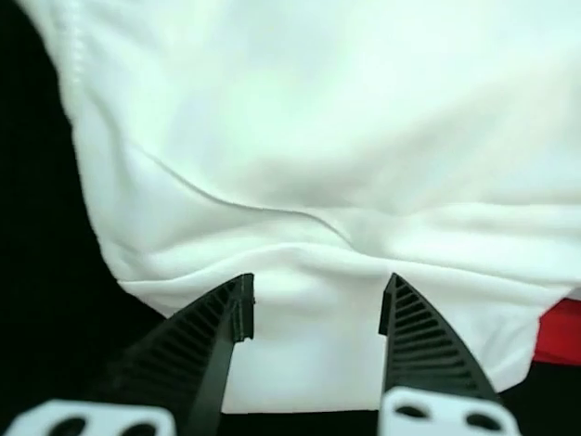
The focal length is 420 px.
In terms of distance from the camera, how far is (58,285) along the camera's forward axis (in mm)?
199

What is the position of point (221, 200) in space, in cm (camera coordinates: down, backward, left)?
(-0.6, -15.8, 2.6)

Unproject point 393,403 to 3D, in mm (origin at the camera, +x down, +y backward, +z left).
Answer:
(33, -76, -18)

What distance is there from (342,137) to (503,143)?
0.07m

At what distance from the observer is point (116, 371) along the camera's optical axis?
0.285 ft

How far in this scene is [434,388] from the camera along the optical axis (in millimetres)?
82

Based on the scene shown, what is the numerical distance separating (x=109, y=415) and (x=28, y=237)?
16.2cm

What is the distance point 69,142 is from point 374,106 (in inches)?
5.49

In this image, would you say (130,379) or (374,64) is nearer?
(130,379)

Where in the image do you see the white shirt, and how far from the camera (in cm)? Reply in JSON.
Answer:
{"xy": [319, 136], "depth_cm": 16.0}

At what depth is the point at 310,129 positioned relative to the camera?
0.16 meters

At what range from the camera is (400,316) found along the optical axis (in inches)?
4.14

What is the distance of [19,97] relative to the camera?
7.81 inches

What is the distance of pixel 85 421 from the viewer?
0.07 metres

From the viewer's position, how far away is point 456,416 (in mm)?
72

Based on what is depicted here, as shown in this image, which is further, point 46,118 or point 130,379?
point 46,118
